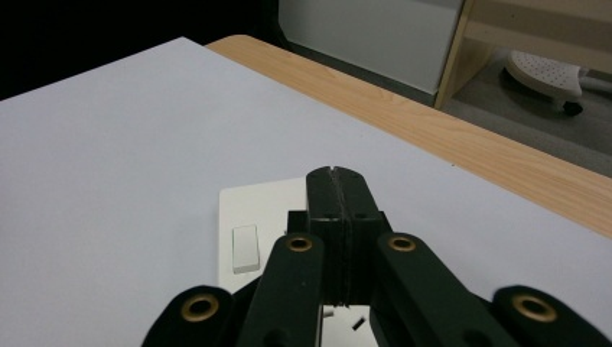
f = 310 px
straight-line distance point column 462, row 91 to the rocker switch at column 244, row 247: 160.4 cm.
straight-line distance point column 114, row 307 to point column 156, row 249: 4.0 cm.
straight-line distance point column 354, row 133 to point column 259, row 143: 8.7 cm.
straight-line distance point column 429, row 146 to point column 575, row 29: 103.7 cm.
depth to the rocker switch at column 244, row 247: 17.4 cm.
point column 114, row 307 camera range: 17.8 cm.
